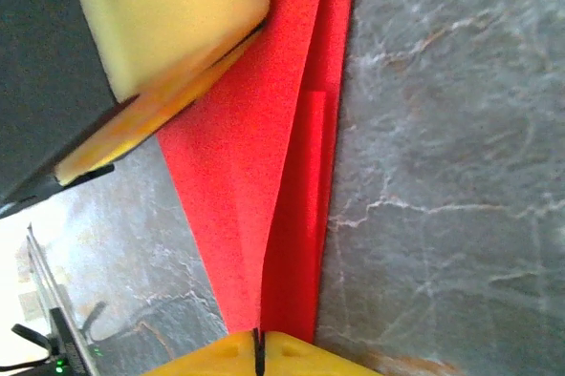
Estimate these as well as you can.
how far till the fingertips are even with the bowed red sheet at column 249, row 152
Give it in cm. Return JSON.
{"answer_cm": 1.8}
